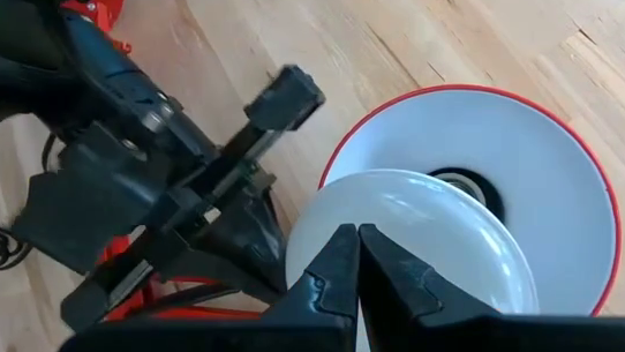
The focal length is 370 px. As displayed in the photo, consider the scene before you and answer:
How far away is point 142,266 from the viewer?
0.197 meters

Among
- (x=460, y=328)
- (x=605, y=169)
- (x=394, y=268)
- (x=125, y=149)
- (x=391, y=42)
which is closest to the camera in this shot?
(x=460, y=328)

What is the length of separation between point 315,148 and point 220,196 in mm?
139

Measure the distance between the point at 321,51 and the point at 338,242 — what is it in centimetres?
27.5

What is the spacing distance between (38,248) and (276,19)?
0.285 meters

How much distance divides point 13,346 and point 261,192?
32.6 centimetres

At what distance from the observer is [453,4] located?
314 millimetres

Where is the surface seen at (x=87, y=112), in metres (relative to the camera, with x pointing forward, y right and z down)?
(0.180, -0.107, -0.030)

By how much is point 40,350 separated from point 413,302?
407 millimetres

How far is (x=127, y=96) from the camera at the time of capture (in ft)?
0.615

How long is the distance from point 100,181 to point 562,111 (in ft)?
1.000

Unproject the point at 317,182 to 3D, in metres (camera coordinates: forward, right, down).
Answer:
(0.311, 0.005, 0.006)

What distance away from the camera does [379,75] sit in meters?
0.317

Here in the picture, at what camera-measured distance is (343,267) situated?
3.02 inches

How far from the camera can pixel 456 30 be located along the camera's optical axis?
309 millimetres

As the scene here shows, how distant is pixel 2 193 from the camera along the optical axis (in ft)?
1.277

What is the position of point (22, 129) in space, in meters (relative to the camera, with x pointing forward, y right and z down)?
(0.400, -0.305, -0.048)

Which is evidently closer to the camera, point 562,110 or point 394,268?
point 394,268

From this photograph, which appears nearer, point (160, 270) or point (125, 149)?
point (125, 149)

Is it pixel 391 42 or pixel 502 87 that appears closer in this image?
pixel 502 87

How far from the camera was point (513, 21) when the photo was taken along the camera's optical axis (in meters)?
0.299

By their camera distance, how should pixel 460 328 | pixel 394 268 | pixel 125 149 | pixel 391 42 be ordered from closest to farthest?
1. pixel 460 328
2. pixel 394 268
3. pixel 125 149
4. pixel 391 42

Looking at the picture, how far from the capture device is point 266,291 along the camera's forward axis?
199mm
